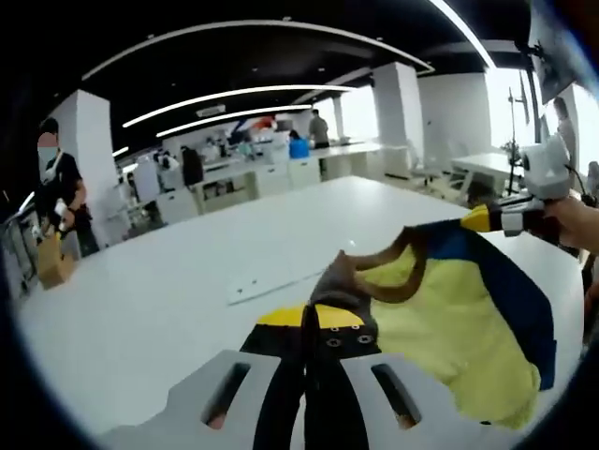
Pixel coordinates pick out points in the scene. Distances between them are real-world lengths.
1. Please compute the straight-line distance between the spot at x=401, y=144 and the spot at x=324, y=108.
2.97 metres
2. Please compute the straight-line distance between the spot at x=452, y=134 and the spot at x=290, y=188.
3.64 metres
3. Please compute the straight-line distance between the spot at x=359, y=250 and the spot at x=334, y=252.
0.06 metres
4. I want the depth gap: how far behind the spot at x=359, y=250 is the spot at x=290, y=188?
1.87 metres
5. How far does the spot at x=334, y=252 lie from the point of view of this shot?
0.43 metres
